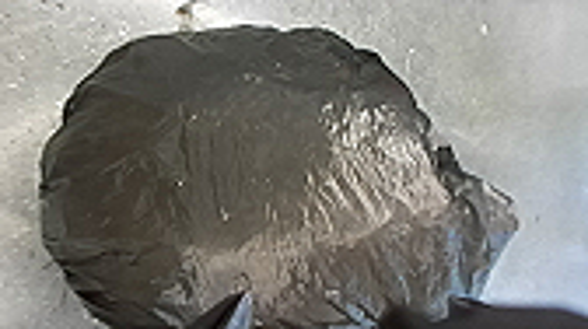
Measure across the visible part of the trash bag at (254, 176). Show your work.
Real span ≈ 28.6 cm
Edge pixels: (43, 176), (474, 176)
Span in the image = 474 − 43 = 431 px
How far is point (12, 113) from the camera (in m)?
0.31
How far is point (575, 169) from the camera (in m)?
1.09
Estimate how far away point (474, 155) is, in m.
0.75
